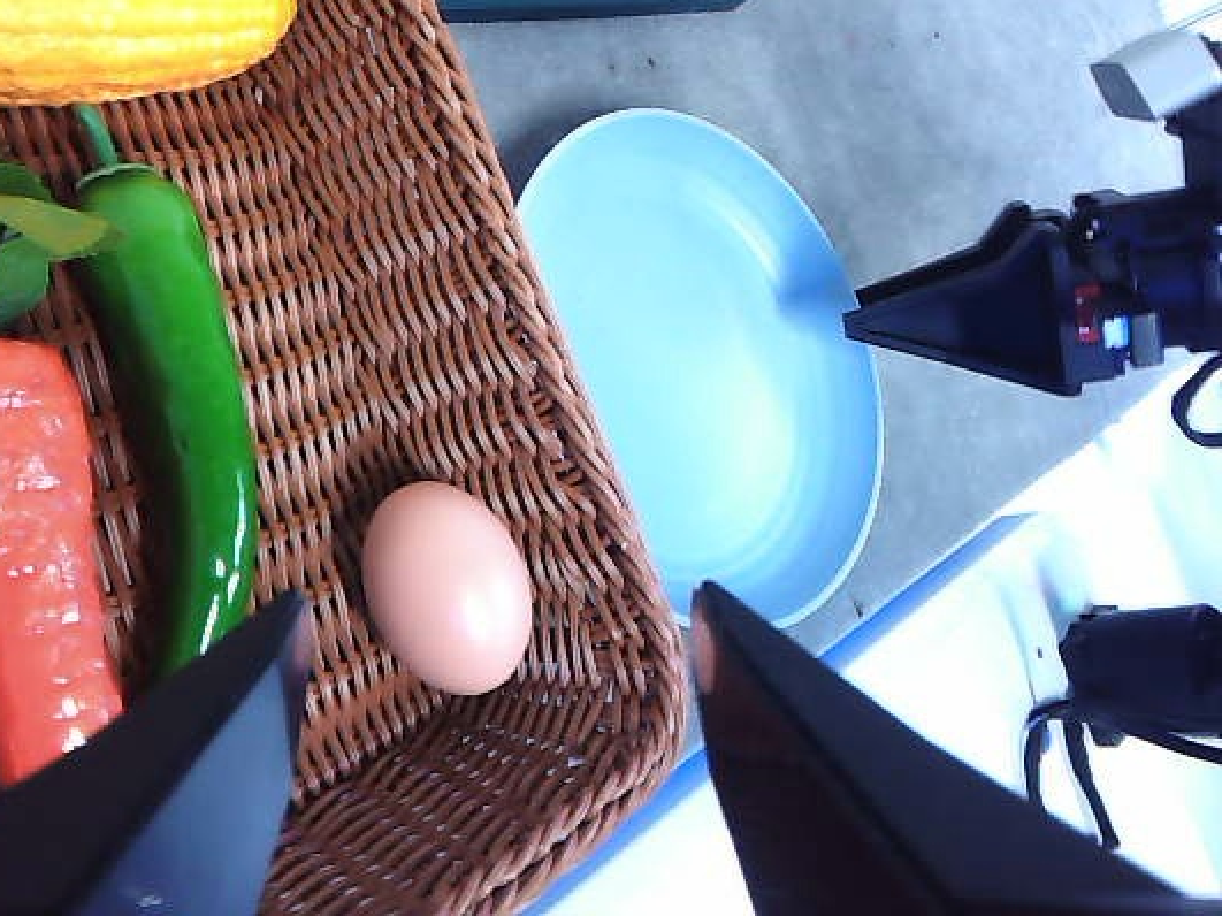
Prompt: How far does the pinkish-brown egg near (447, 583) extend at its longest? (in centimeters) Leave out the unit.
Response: 6.0

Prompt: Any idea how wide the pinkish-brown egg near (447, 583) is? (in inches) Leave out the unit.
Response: 1.7

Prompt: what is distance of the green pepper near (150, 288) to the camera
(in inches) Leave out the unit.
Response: 10.1

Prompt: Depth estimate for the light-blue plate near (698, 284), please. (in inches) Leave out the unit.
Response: 17.4

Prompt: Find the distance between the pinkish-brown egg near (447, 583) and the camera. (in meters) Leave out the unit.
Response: 0.280

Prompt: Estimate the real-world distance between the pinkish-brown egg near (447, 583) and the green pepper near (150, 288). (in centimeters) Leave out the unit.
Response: 10.8

